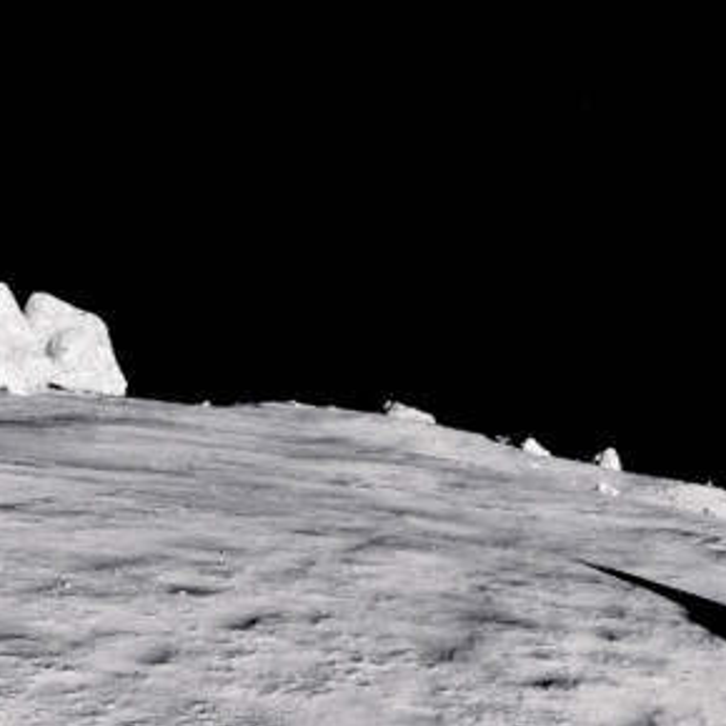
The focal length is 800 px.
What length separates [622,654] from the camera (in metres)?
9.19

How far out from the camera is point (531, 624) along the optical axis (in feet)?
32.2

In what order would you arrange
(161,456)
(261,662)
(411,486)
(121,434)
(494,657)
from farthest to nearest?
(121,434), (411,486), (161,456), (494,657), (261,662)

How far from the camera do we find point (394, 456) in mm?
34523

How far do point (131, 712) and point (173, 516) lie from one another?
6595 mm

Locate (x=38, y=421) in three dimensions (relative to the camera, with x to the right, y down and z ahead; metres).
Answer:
(-10.62, 2.20, 27.18)

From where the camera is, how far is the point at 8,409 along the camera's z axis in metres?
29.8

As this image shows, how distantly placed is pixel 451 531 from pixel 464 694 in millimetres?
8964

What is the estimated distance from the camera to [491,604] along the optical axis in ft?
34.3

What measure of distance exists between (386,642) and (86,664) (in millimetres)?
3109

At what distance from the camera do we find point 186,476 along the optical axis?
16480 mm

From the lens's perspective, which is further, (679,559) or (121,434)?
(121,434)

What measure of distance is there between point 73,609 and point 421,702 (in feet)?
11.5

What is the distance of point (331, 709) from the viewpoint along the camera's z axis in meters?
6.38

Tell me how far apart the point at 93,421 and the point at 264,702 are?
79.0 feet

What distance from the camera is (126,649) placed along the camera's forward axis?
696 centimetres

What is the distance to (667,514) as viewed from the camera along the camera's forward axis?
2499 centimetres

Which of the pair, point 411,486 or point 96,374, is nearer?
point 411,486

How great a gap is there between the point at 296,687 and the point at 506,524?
12465 mm

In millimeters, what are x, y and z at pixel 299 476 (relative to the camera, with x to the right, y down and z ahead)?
(-1519, 2958, 19625)

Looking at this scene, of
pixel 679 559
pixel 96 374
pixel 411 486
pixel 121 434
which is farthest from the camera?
pixel 96 374

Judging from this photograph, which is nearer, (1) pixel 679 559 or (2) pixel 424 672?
(2) pixel 424 672

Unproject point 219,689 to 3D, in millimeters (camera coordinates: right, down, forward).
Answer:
(-1177, 2741, 6432)
